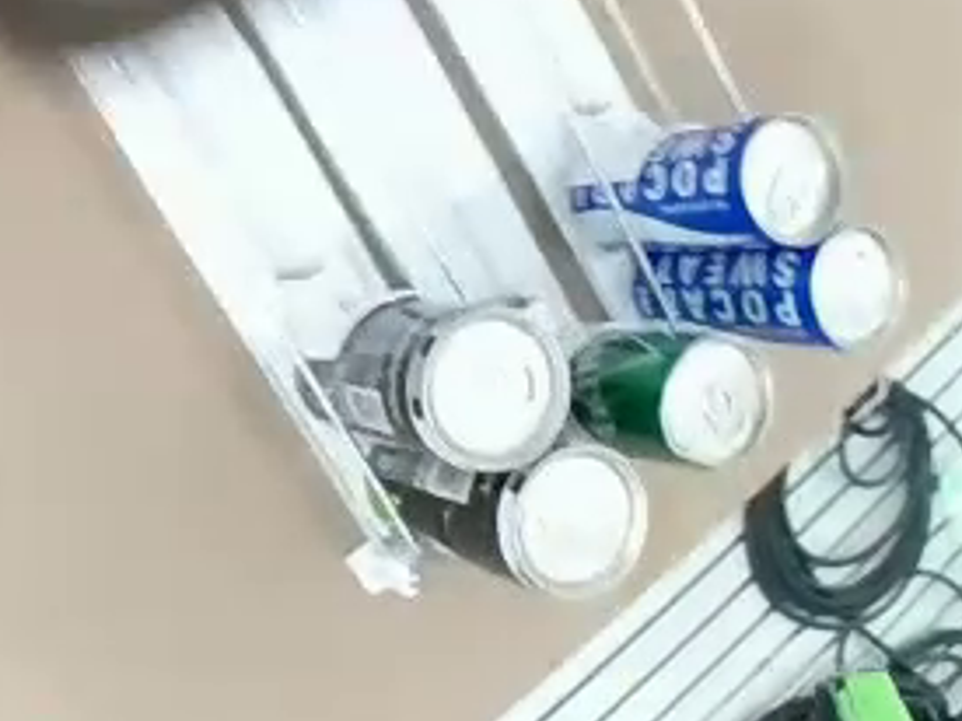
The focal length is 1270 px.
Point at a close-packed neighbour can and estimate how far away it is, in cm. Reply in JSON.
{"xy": [760, 180], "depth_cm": 46.9}
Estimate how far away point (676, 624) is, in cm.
81.0
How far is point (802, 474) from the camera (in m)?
0.841
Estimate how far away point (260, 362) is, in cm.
52.1
